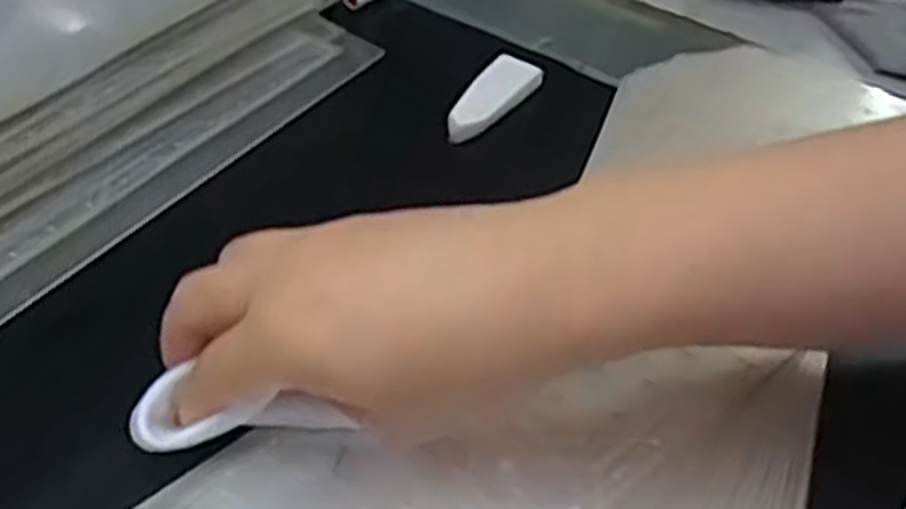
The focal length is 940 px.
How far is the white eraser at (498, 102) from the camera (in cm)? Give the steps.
Edge pixels: (450, 142), (537, 66)
True span ~ 5.5 cm
Apparent span = sqrt((537 - 450)**2 + (142 - 66)**2) = 116 px
Distance = focal length * true span / apparent span = 940 * 5.5 / 116 = 44.6 cm
